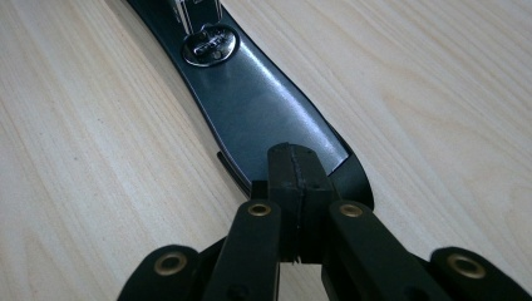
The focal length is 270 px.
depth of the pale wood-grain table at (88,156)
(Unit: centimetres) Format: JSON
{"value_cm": 12.9}
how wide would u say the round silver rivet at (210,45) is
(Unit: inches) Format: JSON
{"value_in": 1.1}
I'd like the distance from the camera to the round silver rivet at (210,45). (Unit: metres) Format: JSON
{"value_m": 0.133}
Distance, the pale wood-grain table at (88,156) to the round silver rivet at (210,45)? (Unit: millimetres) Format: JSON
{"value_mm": 79}
